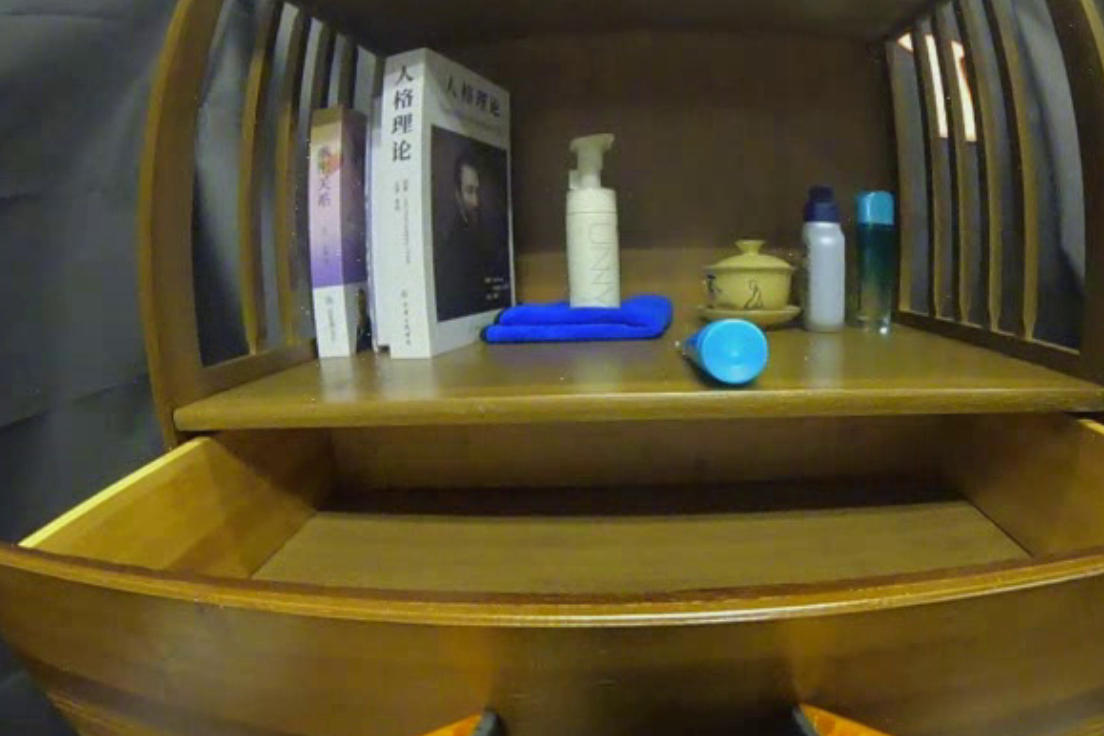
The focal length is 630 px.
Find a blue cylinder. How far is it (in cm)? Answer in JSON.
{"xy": [727, 346], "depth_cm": 28.0}
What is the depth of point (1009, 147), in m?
0.344
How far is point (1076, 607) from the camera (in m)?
0.128
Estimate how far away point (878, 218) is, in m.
0.482
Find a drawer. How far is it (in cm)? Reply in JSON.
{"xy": [1042, 660], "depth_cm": 13.3}
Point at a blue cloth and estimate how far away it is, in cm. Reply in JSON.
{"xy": [557, 321], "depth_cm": 47.1}
